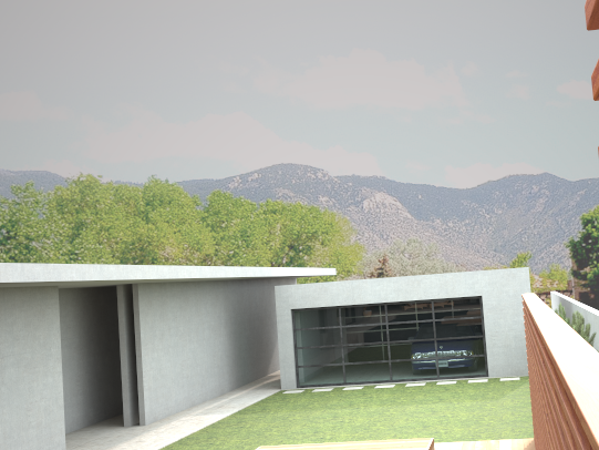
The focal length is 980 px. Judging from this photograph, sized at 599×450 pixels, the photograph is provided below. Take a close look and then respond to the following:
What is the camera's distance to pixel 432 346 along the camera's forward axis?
84.5 ft

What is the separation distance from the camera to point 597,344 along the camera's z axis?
18.3 metres

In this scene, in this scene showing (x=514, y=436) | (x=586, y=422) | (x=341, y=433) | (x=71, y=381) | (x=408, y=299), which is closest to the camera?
(x=586, y=422)

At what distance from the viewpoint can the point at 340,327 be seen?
26.3 meters

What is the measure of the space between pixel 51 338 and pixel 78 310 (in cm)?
456

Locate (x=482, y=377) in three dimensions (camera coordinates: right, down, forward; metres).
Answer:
(4.78, 3.98, 25.41)

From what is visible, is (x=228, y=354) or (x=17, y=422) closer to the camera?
(x=17, y=422)

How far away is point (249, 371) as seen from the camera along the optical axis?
95.5 feet

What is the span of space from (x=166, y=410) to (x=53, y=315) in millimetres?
5732

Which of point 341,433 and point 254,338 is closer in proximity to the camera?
point 341,433

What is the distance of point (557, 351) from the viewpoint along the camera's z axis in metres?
3.33

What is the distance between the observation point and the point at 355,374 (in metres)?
26.2

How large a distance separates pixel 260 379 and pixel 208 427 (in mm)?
9942

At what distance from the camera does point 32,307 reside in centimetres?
1648

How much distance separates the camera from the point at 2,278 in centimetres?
1262

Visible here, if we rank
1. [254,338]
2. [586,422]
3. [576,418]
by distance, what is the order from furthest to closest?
[254,338] → [576,418] → [586,422]

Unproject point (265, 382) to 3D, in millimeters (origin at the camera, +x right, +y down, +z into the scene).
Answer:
(-979, 4580, 28667)

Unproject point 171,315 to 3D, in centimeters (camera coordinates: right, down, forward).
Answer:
(-295, 208, 2292)

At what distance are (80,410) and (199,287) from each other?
16.4ft

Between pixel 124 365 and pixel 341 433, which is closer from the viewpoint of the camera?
pixel 341 433

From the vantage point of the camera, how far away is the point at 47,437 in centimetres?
1664

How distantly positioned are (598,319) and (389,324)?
8.98 meters

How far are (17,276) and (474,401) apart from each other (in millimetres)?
11005
